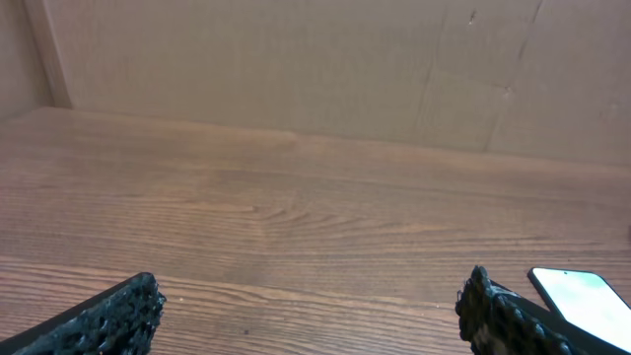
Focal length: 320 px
fingers to the phone at (587, 302) forward along the approach axis: 15.2 cm.
left/right shift for the phone at (587, 302): Right: 26.2 cm.
